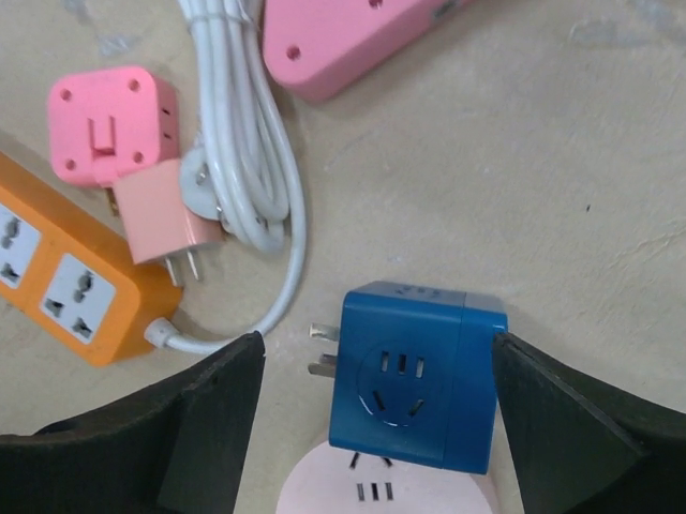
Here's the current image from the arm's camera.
**Question:** If you tore the picture into two strips with a vertical tear separating the blue plug cube at (414, 382) from the power strip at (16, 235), which strip would the power strip be on, the right or left strip?
**Answer:** left

**Question:** Pulling a string tight with the power strip as the anchor and the blue plug cube at (414, 382) as the far end, which way does it stretch in the image, left or right?
**Answer:** right

**Question:** Trimming the image from the top edge downward, which of the power strip or the blue plug cube at (414, 382) stays visible longer?
**Answer:** the blue plug cube

**Question:** Printing this photo line by line beginning at the top, would the power strip start printing later than the blue plug cube at (414, 382)?
**Answer:** no

